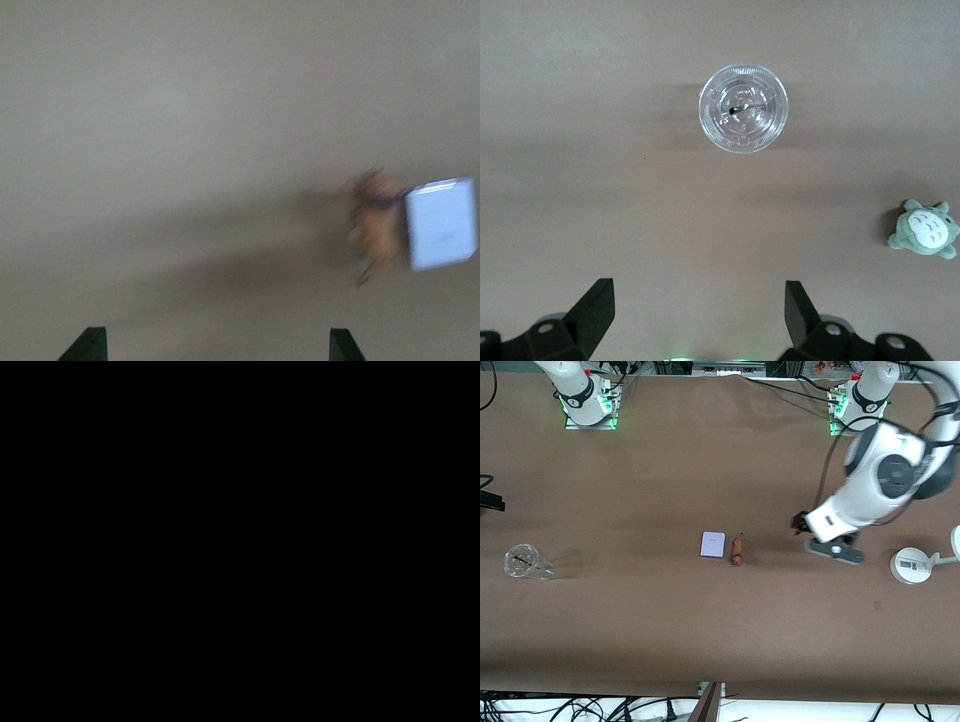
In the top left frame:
Tell me how to nudge the arm so it's aiming right at the lion at column 374, row 224.
A. right: 0.14 metres / up: 0.01 metres
B. left: 0.14 metres / up: 0.01 metres

A

Does the end effector have to travel left to line up with the phone at column 442, row 224?
A. Yes
B. No

B

What is the forward (approach-axis) distance from the jaw tips to the lion at column 374, row 224?
A. 0.36 metres
B. 0.22 metres
C. 0.13 metres

B

Ignoring left-right and up-down, how far ahead of the fingers along the gripper's pointing direction is the phone at column 442, row 224?
A. 0.24 metres
B. 0.16 metres

A

